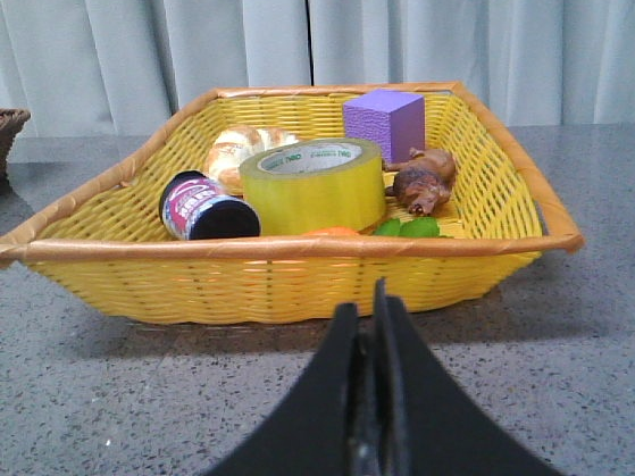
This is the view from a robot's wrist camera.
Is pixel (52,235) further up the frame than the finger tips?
Yes.
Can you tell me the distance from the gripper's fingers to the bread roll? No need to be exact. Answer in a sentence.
The distance from the fingertips to the bread roll is 16 inches.
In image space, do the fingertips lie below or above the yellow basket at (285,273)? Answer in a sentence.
The fingertips appear below the yellow basket at (285,273) in the shot.
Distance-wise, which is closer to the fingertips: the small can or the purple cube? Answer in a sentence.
Of the small can and the purple cube, the one the claw is nearest to is the small can.
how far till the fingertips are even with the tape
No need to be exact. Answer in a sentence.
Along the gripper's pointing direction, the tape lies ahead of the fingertips by 10 inches.
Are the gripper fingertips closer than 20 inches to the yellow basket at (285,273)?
Yes.
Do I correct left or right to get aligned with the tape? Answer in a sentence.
Compared with the jaws, the tape is off to the left.
